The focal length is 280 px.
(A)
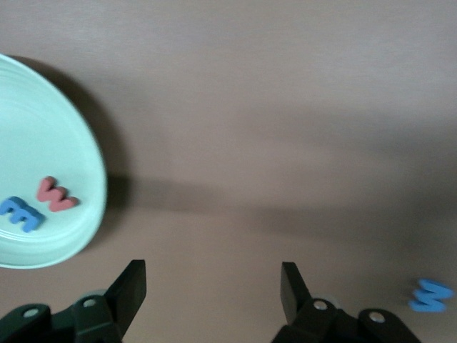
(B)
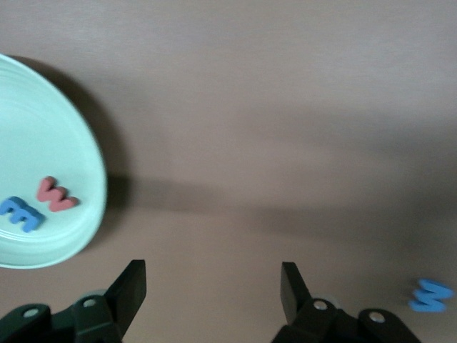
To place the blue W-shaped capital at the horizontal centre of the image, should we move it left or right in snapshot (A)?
left
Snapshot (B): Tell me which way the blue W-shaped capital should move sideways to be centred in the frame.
left
